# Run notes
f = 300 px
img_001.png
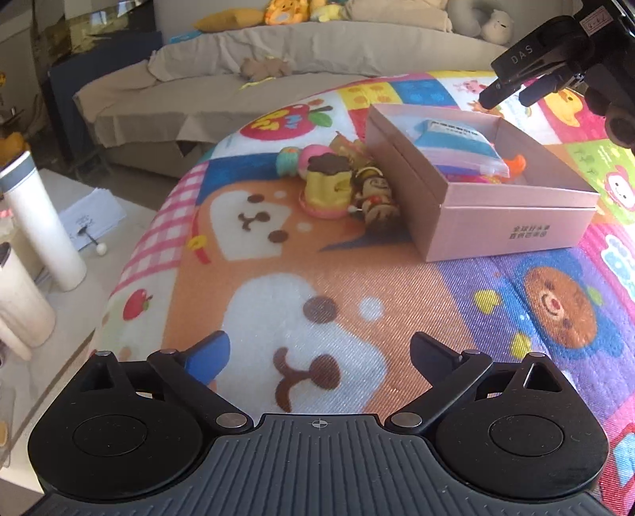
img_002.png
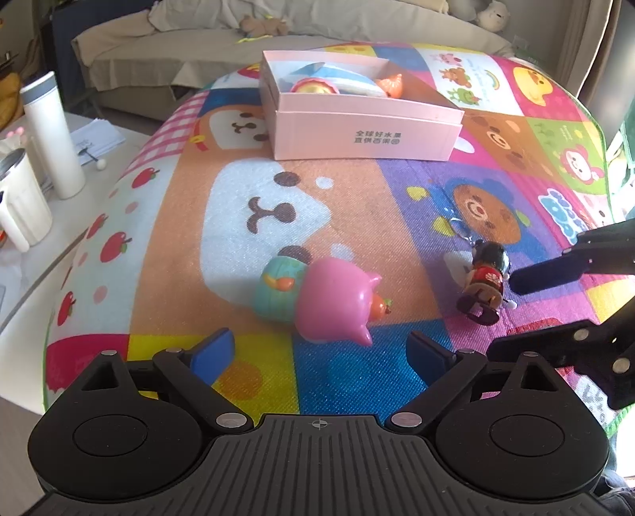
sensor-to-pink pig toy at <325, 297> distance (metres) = 0.14
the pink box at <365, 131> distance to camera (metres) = 0.26
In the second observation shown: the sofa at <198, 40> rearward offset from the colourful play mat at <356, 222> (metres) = 0.84
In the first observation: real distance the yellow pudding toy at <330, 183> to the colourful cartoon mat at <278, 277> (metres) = 0.09
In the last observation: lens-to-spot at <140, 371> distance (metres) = 0.08
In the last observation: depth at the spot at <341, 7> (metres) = 1.01
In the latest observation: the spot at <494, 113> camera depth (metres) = 0.45
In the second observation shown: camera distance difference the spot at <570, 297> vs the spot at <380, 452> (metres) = 0.15
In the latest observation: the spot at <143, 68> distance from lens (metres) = 1.01
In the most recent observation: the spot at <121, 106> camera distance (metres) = 1.27
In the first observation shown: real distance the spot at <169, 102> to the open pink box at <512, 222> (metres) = 1.40
